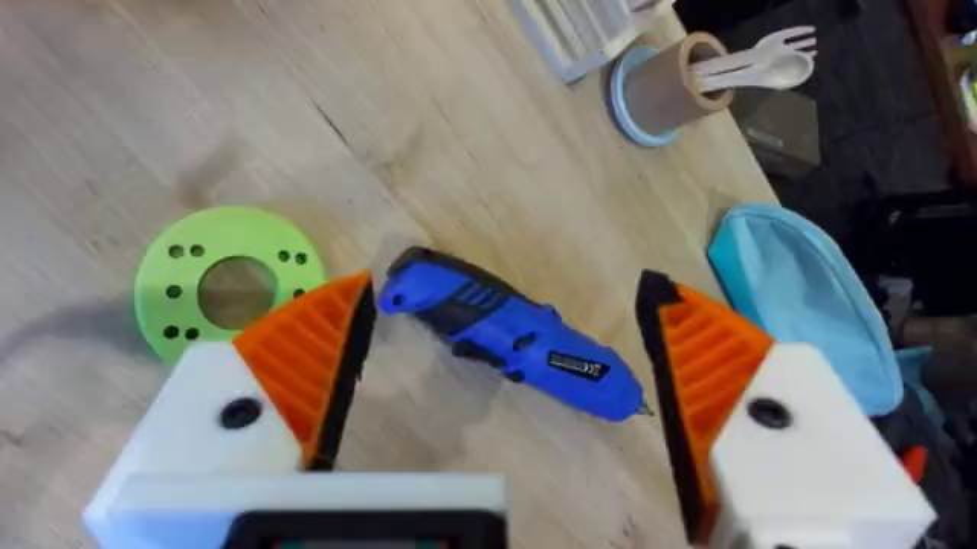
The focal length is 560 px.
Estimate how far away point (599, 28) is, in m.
0.376
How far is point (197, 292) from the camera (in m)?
0.268
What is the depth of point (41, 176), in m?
0.253
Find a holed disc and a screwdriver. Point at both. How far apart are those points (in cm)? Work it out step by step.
Holed disc: pixel (231, 278), depth ≈ 28.8 cm
Screwdriver: pixel (512, 336), depth ≈ 33.7 cm
Gap across the image ≈ 15.1 cm
Depth gap = 33.7 - 28.8 = 4.9 cm
Total distance = √(gap across the image² + depth gap²) = √(15.1² + 4.9²) = 15.9 cm
